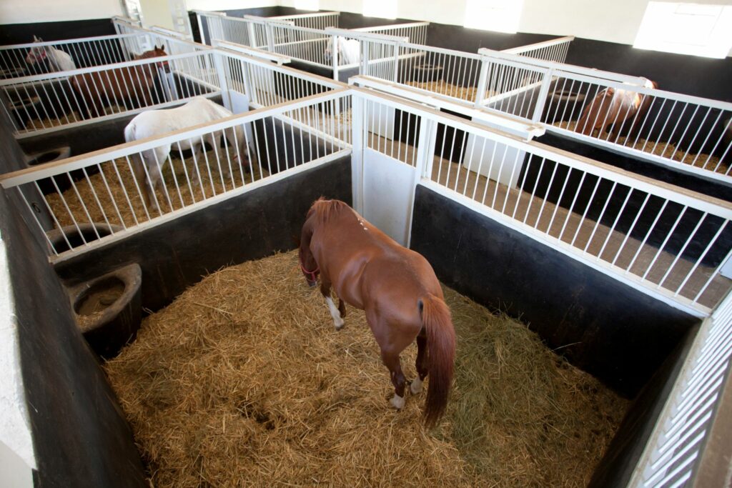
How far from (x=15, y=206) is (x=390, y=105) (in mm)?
2171

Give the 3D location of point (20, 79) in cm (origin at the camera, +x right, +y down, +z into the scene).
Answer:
(-329, -157, 340)

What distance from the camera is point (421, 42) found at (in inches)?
285

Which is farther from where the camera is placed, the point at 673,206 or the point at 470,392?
the point at 673,206

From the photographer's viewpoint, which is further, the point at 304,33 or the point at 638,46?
the point at 304,33

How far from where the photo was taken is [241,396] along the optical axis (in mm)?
2016

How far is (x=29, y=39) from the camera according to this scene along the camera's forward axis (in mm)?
7027

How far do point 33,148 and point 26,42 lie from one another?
5.47 meters

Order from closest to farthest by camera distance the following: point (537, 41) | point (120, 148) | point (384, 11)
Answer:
point (120, 148) → point (537, 41) → point (384, 11)

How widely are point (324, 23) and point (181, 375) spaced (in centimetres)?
911

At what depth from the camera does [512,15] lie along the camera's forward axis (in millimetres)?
5910

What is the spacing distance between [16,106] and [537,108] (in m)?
6.16

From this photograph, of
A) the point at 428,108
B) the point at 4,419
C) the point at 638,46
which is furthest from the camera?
the point at 638,46

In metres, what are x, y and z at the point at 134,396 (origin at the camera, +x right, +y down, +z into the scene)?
(-1.28, 0.84, 1.97)

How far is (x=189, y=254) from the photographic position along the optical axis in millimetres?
2479

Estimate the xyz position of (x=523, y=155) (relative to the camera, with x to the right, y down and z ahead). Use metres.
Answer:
(1.43, -0.81, 3.24)

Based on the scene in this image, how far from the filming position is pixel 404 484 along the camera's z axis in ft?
5.60

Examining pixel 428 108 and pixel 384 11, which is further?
pixel 384 11

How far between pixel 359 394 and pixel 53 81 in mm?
5860

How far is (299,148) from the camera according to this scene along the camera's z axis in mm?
3477

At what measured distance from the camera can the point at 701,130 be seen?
424cm

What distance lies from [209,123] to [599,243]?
2879 mm

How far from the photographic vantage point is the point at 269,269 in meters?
2.80
